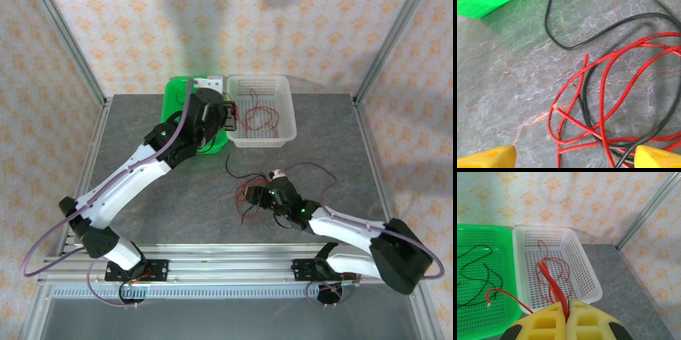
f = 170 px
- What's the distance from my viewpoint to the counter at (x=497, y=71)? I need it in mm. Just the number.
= 280
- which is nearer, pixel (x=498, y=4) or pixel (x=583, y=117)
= pixel (x=583, y=117)
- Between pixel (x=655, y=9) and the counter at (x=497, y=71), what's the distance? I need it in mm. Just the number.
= 234
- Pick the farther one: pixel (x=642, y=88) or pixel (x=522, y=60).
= pixel (x=522, y=60)
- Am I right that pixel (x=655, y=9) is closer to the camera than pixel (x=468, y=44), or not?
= Yep.
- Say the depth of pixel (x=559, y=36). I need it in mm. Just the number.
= 213
